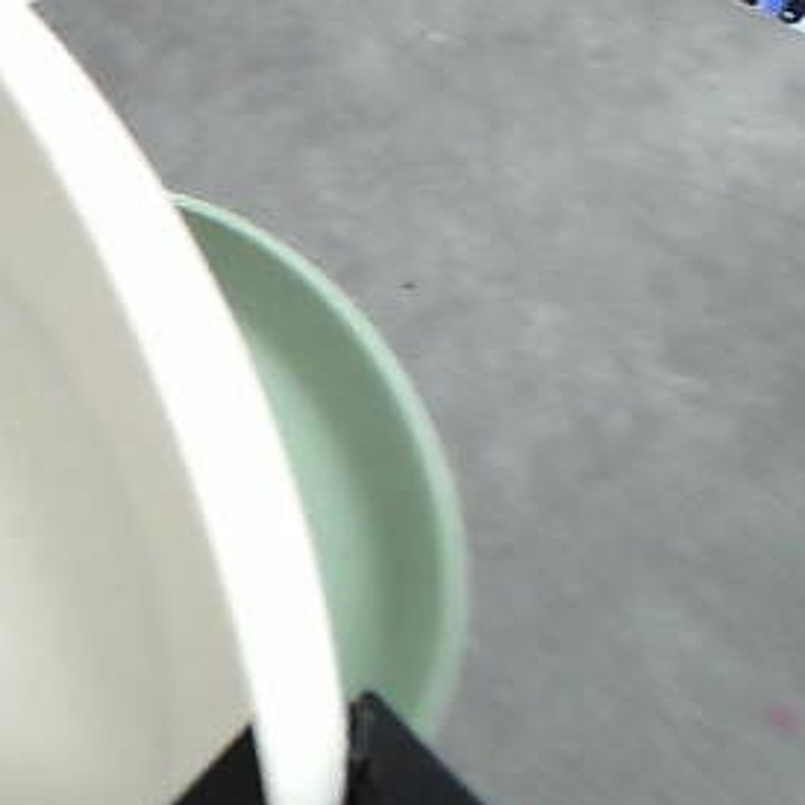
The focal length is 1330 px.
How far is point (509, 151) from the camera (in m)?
0.71
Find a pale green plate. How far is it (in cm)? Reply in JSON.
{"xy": [362, 515], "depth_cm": 36.4}
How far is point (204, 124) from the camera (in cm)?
69.1
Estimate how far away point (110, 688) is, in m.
0.17
